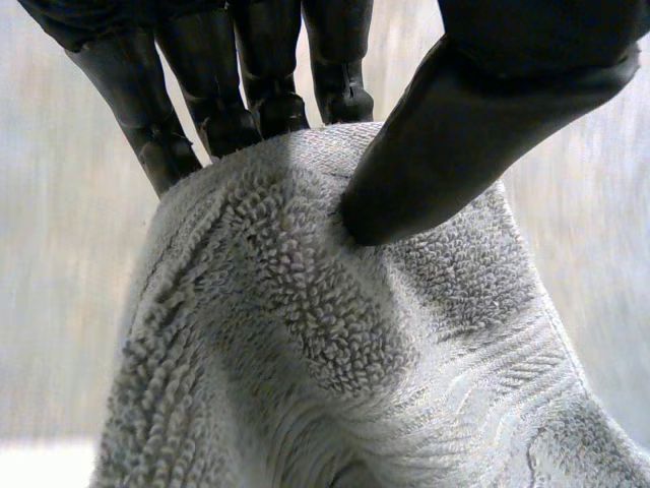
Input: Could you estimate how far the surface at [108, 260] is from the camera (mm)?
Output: 480 mm
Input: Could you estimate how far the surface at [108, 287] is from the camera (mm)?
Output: 482 mm
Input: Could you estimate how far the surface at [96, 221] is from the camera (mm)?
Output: 472 mm
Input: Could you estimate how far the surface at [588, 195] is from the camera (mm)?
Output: 800 mm
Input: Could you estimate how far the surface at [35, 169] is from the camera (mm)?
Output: 444 mm
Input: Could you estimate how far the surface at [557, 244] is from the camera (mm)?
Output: 775 mm
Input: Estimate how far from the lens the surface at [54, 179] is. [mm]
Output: 452 mm
